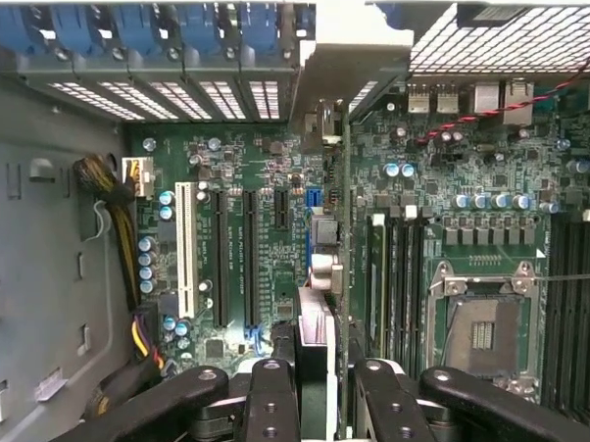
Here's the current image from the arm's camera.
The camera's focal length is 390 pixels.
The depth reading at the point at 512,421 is 0.082 meters.
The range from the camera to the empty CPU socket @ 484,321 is 0.262 meters.
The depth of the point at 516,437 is 0.082 meters.
